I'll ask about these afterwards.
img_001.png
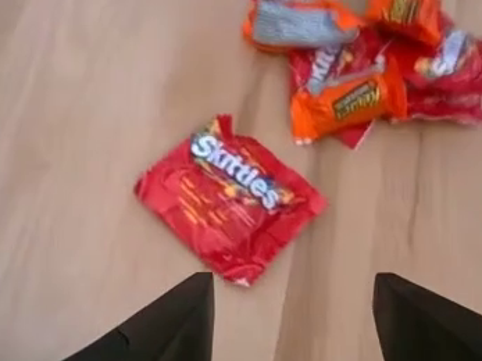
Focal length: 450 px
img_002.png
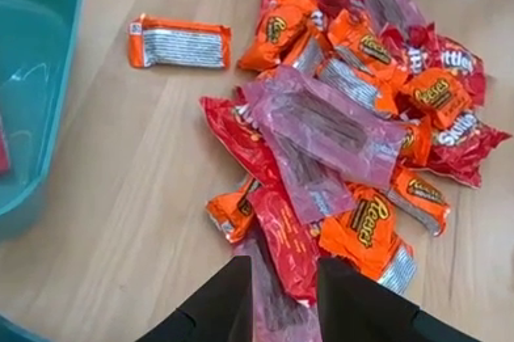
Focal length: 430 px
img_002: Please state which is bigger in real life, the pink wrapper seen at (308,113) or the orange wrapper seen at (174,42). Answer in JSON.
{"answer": "pink wrapper"}

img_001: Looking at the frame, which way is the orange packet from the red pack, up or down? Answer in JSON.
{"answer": "up"}

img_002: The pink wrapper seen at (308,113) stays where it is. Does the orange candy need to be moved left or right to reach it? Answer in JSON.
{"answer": "left"}

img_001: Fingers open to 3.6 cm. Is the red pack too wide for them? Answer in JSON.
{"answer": true}

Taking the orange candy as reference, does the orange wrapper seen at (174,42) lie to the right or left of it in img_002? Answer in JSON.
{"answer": "left"}

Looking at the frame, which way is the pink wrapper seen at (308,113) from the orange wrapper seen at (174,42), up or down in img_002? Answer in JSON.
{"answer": "down"}

